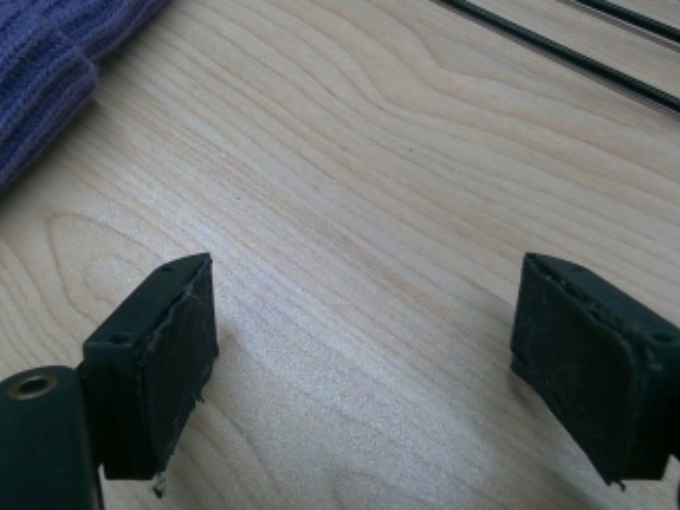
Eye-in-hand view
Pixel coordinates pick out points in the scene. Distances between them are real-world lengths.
[request] Estimate the distance that separates pixel (49, 149) and pixel (511, 120).
[reply] Roughly 13.9 centimetres
[request] How do pixel (113, 175) and pixel (640, 71) compare, which is closer to the camera?
[reply] Pixel (113, 175)
[request] Work out which of pixel (296, 483) and pixel (49, 149) is closer to the camera.
[reply] Pixel (296, 483)
[request] Distance of pixel (358, 236) from the lens?
[reply] Roughly 12.1 centimetres
